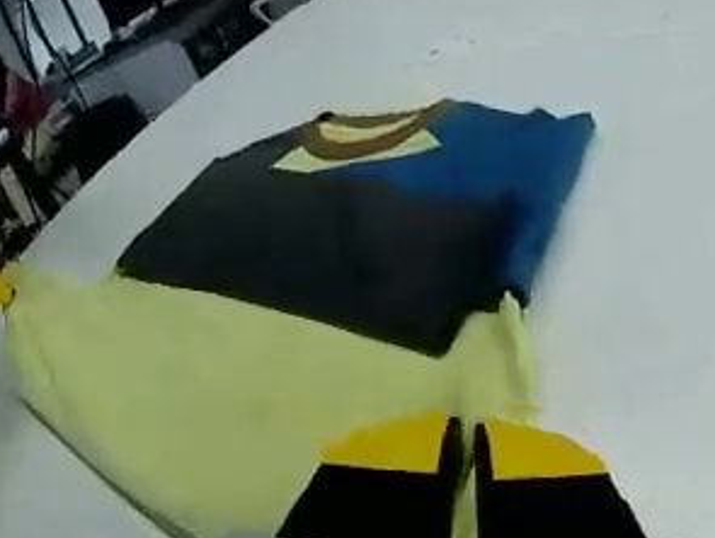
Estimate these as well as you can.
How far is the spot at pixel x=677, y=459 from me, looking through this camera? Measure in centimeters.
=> 14.3
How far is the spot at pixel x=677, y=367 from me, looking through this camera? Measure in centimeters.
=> 16.5
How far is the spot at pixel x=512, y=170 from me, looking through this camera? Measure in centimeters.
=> 28.1
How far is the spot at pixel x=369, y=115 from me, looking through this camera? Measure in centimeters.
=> 41.7
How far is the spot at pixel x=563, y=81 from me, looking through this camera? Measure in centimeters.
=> 34.5
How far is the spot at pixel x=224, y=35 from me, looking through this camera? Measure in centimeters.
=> 215.4
